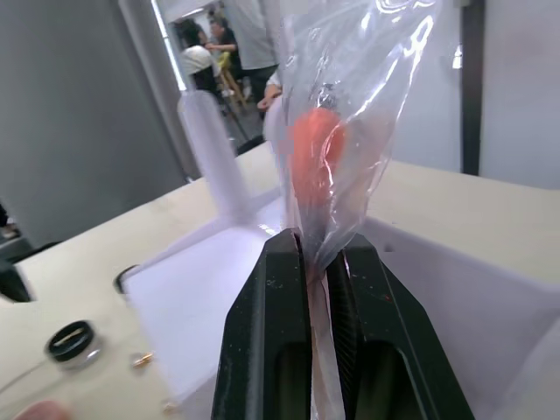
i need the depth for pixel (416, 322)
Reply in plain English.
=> The distance between the lens and pixel (416, 322) is 6.0 centimetres.
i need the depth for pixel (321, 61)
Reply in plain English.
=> The distance between the lens and pixel (321, 61) is 9.6 centimetres.
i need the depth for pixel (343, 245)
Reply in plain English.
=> The distance between the lens and pixel (343, 245) is 7.6 centimetres.
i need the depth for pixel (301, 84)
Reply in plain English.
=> The distance between the lens and pixel (301, 84) is 9.7 centimetres.
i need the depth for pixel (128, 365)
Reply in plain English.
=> The distance between the lens and pixel (128, 365) is 37.4 centimetres.
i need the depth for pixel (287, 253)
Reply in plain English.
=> The distance between the lens and pixel (287, 253) is 7.1 centimetres.
